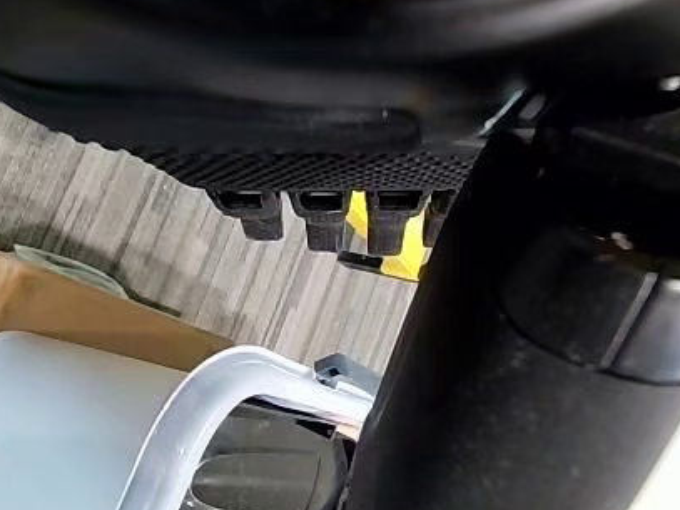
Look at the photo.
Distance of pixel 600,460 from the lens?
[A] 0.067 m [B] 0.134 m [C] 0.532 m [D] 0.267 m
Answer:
A
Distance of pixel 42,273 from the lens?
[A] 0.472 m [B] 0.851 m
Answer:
A
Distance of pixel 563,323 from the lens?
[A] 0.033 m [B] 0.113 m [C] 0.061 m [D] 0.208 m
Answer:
C
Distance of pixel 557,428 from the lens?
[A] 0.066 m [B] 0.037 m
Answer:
A
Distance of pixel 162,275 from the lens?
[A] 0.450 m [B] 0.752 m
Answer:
B
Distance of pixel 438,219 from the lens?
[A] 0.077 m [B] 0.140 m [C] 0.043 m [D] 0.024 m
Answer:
B
